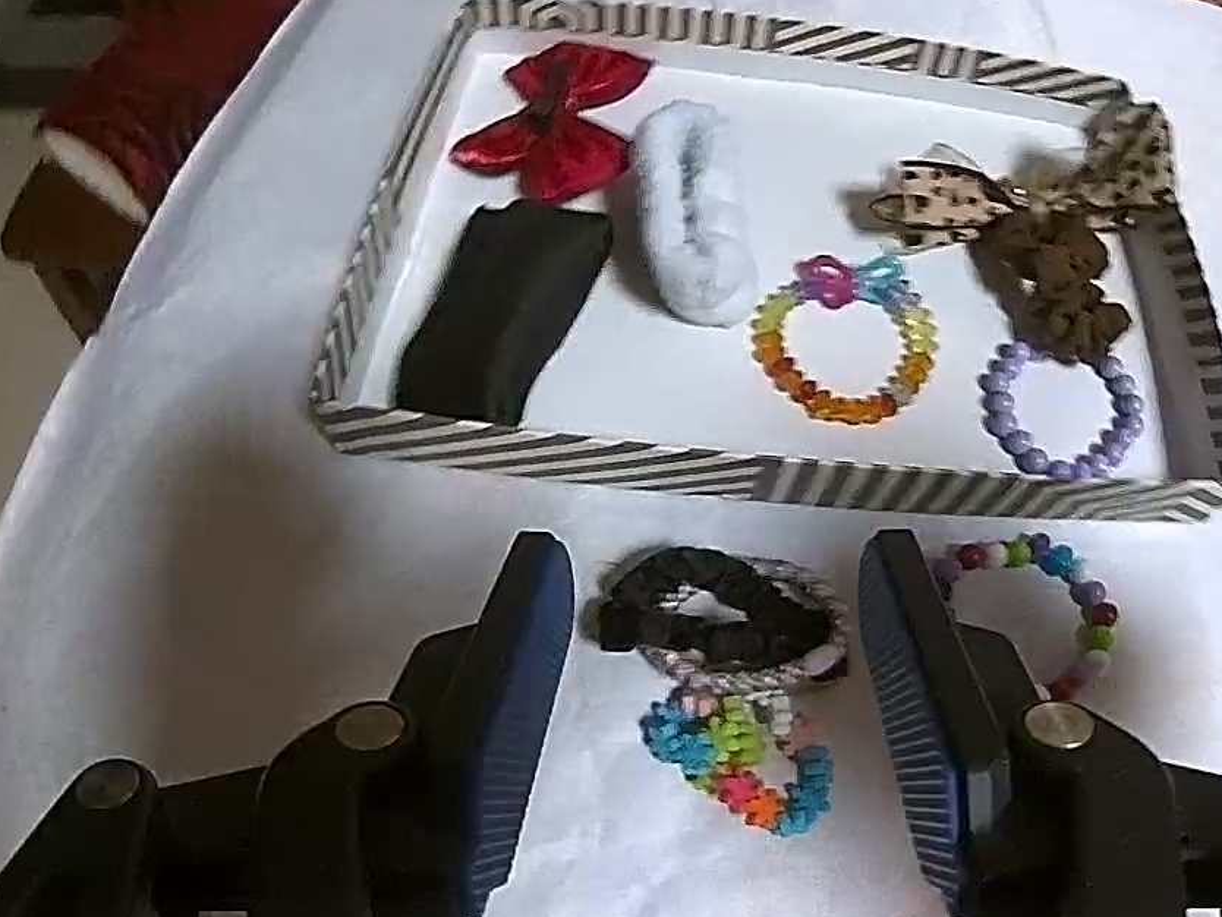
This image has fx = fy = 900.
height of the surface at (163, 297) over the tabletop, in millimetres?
0
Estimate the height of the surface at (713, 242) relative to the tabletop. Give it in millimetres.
42
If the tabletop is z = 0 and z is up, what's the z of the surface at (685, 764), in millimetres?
0
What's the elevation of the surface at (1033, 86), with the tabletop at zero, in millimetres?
25
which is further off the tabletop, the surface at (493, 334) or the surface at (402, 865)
surface at (402, 865)
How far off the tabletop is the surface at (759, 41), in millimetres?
26
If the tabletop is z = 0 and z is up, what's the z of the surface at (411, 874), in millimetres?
199
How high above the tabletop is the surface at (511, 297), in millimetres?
31
